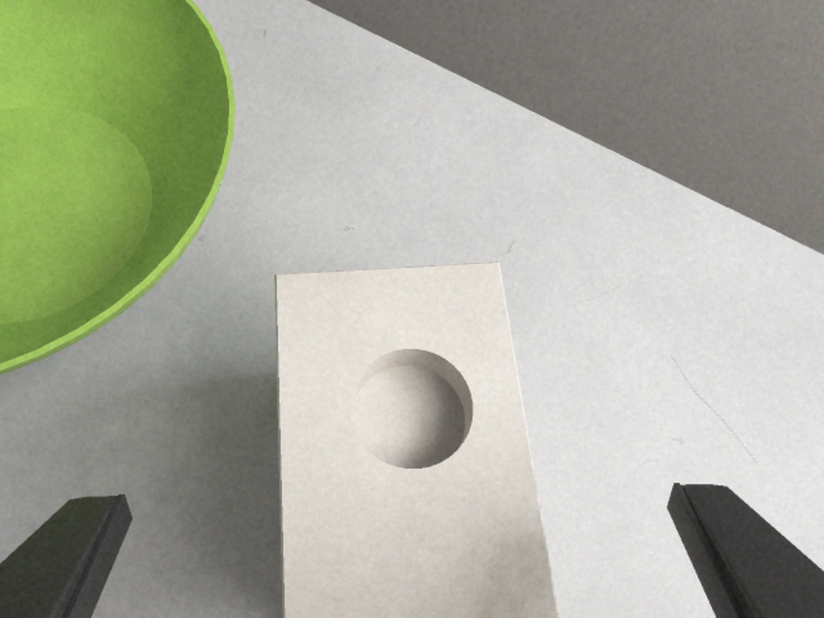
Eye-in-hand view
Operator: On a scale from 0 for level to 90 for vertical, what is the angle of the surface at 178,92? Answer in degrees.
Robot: about 51 deg
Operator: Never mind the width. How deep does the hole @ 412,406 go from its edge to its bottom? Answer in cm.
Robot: about 1 cm
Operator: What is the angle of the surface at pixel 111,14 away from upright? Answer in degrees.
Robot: about 35 deg
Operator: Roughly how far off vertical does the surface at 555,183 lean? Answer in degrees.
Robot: about 90 deg
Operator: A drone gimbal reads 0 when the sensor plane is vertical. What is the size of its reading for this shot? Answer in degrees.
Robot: about 67 deg
